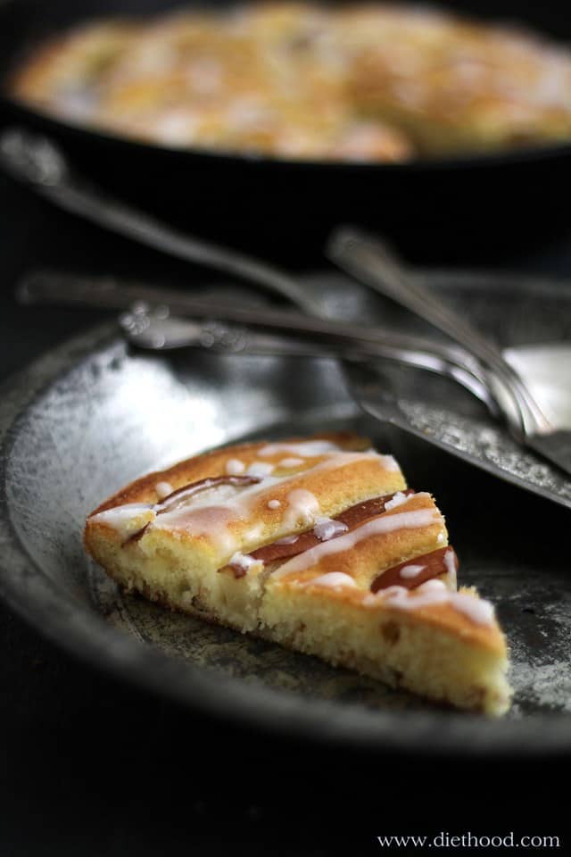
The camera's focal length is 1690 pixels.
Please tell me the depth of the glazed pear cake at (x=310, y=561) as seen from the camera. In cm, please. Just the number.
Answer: 45.1
